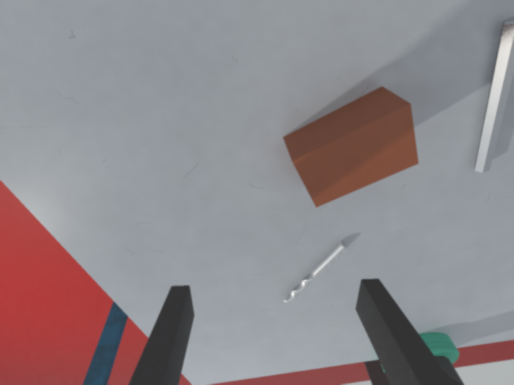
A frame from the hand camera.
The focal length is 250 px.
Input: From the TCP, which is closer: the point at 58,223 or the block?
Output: block
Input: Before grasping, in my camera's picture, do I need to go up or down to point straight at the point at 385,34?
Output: up
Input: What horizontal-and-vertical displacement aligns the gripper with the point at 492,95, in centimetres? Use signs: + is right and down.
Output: (10.1, -8.9)
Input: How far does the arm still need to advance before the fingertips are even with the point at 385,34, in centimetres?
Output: 2.6
